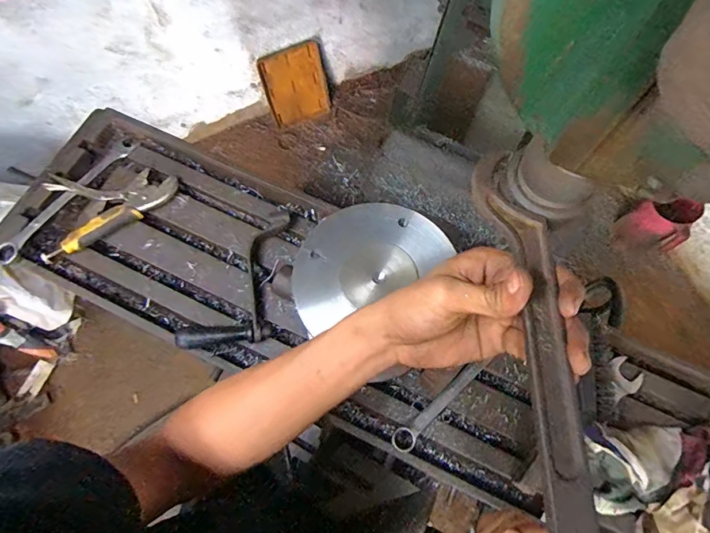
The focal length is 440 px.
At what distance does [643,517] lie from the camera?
0.496 meters

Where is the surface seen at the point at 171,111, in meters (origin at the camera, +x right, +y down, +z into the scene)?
(-0.654, -0.551, 1.558)

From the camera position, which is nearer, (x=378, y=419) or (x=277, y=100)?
(x=378, y=419)

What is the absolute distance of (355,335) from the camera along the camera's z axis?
31.9cm

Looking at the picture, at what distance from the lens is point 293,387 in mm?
339

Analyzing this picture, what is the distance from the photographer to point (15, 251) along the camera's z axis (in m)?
0.577

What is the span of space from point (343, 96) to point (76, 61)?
3.109ft

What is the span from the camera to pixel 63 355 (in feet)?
4.911

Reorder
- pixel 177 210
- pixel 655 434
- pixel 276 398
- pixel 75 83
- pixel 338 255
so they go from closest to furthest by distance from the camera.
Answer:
pixel 276 398
pixel 338 255
pixel 655 434
pixel 177 210
pixel 75 83

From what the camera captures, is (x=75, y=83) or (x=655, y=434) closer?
(x=655, y=434)

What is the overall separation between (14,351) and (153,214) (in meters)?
1.142

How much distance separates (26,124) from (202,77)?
1.800 feet

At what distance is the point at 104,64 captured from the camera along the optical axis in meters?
1.289

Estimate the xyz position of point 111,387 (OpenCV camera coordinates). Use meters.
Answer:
(-0.810, 0.404, 1.456)

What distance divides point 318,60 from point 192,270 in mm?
1314

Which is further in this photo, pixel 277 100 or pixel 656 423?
pixel 277 100

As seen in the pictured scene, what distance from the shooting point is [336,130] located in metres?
1.846

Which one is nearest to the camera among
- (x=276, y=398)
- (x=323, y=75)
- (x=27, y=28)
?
(x=276, y=398)

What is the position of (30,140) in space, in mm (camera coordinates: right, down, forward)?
(-1026, -399, 1380)

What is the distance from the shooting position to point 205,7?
4.307 ft

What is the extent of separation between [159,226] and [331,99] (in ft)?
4.570

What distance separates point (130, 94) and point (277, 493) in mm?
1331

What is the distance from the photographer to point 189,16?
1.317 meters
